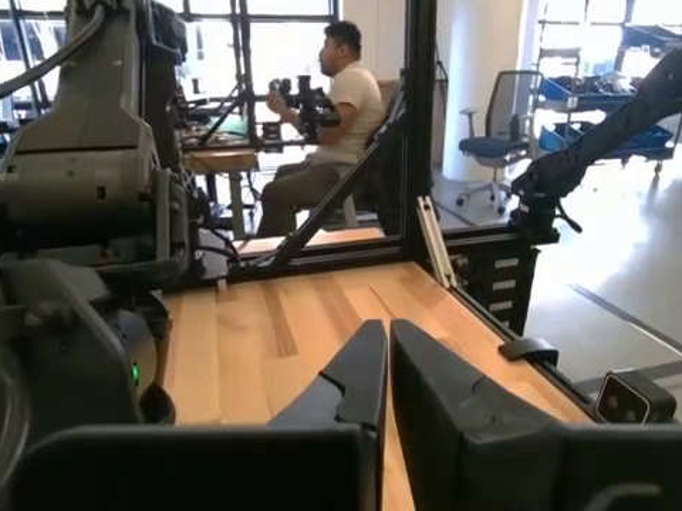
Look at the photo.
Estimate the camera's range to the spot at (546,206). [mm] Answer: 787 mm
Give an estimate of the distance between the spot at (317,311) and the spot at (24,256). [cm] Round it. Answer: 41 cm
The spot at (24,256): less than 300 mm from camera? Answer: yes
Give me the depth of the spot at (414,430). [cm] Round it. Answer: 8 cm
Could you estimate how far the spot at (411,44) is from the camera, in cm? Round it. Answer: 64 cm
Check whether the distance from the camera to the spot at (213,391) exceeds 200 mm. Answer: yes
